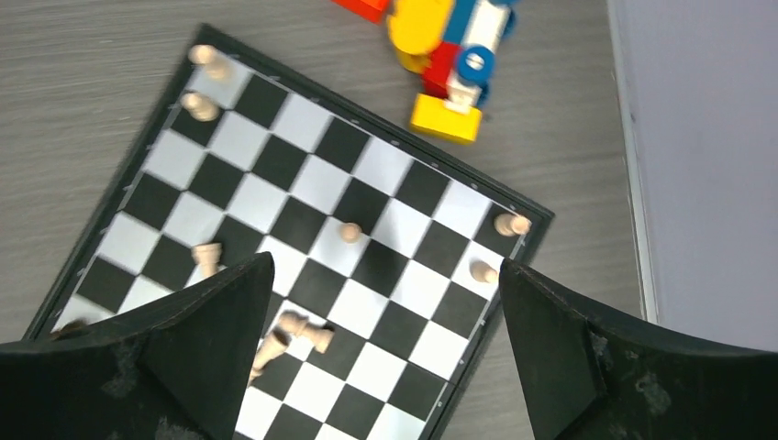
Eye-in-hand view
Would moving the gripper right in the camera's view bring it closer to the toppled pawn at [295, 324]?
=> No.
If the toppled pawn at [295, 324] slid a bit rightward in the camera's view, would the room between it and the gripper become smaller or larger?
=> Smaller.
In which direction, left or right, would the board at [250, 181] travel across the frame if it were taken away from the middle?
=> Left.
